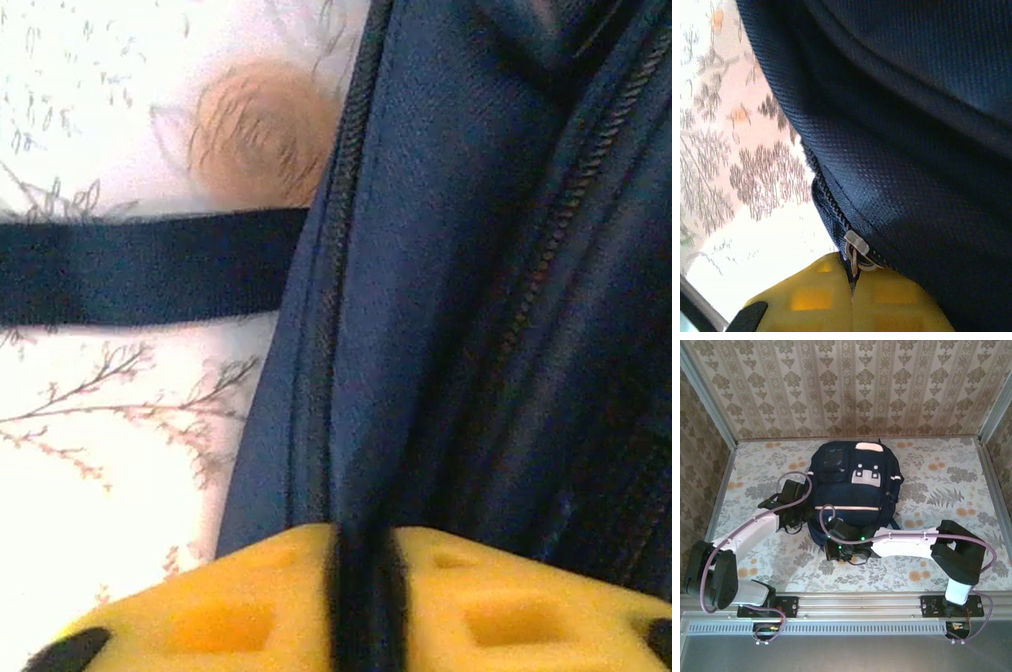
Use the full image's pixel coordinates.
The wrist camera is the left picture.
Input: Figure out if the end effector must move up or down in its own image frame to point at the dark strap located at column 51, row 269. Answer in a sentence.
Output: Go up.
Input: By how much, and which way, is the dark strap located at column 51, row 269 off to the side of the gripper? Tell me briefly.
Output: Close to 7.1cm to the left.
